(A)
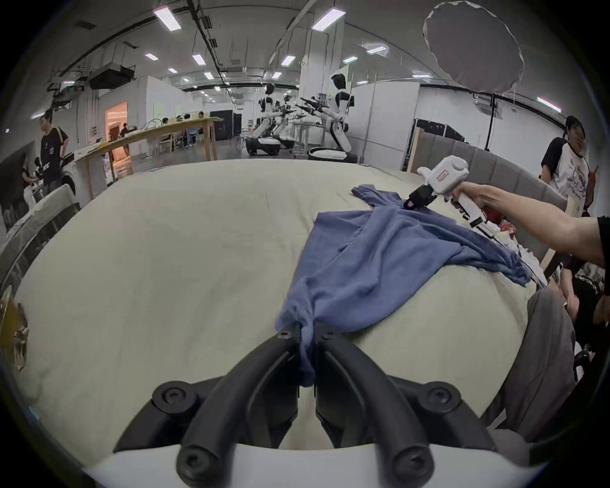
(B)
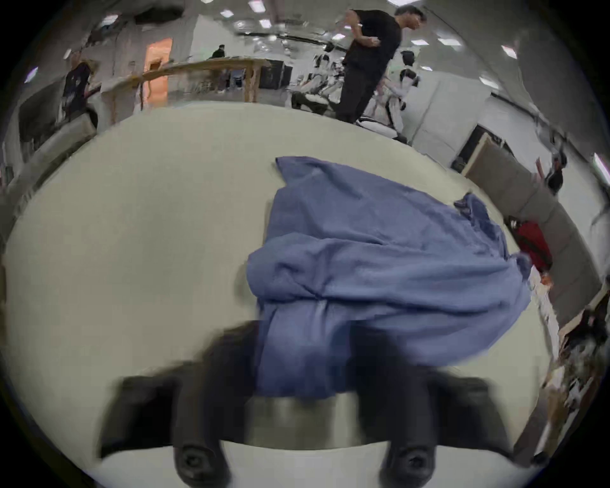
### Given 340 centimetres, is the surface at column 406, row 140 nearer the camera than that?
Yes

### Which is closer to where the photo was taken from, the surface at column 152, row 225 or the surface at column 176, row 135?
The surface at column 152, row 225

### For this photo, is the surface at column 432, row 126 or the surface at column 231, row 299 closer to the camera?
The surface at column 231, row 299

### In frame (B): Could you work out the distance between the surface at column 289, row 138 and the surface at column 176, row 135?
25.8 centimetres

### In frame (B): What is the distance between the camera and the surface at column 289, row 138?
34.1 centimetres

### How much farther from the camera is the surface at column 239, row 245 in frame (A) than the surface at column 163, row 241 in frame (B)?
14.2 centimetres

